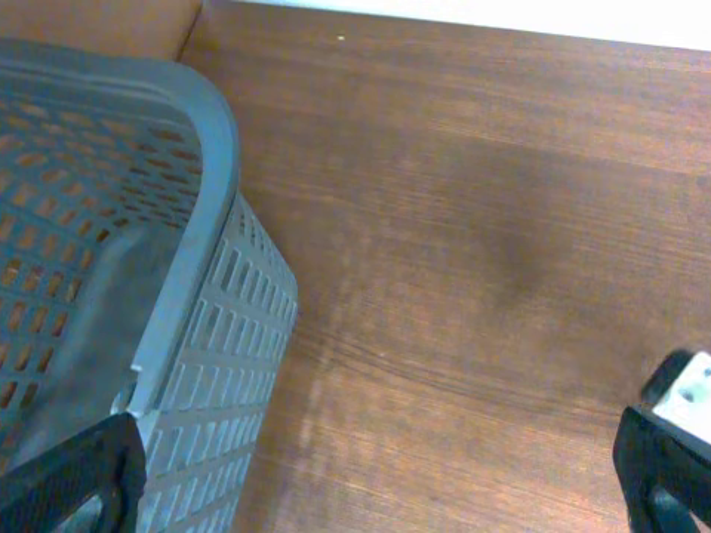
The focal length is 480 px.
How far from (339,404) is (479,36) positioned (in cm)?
44.7

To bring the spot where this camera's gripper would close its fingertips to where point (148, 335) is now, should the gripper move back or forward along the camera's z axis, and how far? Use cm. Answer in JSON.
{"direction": "forward", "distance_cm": 12.2}

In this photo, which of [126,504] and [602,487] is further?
[602,487]

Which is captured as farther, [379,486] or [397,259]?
[397,259]

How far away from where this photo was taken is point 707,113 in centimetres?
48.0

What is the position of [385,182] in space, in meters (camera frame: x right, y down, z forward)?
(0.034, -0.092, 0.530)

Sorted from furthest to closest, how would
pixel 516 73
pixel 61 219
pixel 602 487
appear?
1. pixel 516 73
2. pixel 61 219
3. pixel 602 487

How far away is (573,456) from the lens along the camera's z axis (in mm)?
418

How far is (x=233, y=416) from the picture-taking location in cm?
36.9

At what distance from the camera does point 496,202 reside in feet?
1.64

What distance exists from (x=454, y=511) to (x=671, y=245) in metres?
0.33

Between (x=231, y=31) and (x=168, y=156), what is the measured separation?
36.7 centimetres

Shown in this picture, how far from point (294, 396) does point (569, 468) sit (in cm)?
26.6

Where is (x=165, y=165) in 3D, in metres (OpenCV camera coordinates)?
(-0.144, -0.077, 0.373)

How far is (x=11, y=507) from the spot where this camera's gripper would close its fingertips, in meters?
0.06

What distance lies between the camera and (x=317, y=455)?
464 millimetres

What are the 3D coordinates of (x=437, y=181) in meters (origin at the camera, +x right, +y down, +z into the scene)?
(0.090, -0.092, 0.519)

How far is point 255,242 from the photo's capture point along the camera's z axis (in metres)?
0.33

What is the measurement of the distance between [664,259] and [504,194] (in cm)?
16.7

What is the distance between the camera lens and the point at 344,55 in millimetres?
590

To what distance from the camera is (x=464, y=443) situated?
0.44 metres

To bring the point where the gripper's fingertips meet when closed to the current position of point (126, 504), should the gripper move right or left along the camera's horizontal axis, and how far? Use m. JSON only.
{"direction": "left", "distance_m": 0.048}

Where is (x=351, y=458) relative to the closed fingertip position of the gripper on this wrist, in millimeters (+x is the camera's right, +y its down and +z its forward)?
(-7, 148, 361)

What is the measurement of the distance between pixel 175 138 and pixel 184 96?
0.239 ft

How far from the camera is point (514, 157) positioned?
0.51 meters

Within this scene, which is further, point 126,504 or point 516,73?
point 516,73

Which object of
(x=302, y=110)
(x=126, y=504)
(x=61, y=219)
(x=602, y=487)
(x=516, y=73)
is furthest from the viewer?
(x=302, y=110)
